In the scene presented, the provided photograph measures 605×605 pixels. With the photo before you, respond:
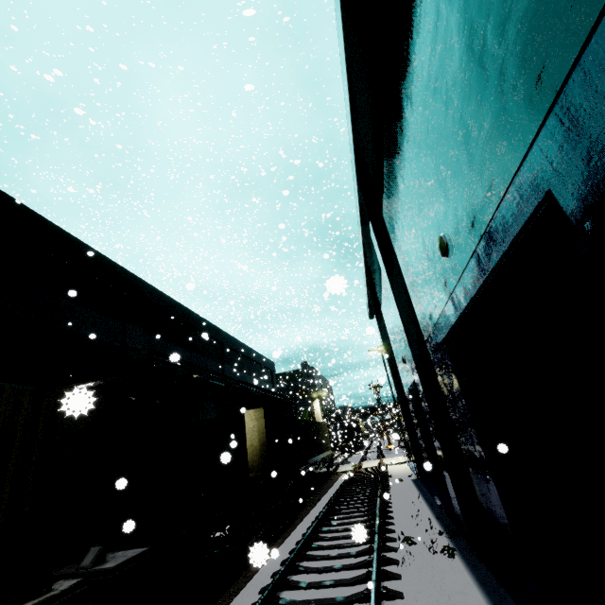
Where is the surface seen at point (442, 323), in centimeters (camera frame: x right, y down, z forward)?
(324, 49, 699)

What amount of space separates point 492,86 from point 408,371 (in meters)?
12.9

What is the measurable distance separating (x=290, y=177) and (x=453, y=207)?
5.13m

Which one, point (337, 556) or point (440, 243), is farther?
point (337, 556)

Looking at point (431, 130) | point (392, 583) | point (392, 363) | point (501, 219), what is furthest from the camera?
point (392, 363)

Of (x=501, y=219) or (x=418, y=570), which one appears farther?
(x=418, y=570)

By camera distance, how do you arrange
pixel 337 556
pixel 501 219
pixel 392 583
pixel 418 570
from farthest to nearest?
pixel 337 556 → pixel 418 570 → pixel 392 583 → pixel 501 219

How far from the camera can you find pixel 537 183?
2859mm

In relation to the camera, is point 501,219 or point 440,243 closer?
point 501,219

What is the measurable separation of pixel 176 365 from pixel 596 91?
7833 millimetres

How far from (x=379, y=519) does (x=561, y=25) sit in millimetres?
11728

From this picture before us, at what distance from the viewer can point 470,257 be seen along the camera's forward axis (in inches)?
185

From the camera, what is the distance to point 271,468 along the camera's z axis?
11.8 meters

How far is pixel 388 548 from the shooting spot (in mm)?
7441

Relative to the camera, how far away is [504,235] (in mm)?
3621

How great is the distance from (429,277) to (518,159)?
429cm

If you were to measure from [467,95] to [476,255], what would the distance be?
2.06 metres

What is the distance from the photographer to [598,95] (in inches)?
81.5

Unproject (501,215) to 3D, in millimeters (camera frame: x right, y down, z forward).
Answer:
(2352, -1034, 3576)

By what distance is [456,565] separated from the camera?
652cm

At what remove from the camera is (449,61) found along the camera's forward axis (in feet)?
12.9

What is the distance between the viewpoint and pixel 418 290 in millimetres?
8602

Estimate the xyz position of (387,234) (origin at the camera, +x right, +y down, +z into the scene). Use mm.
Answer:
(3061, -2446, 10945)
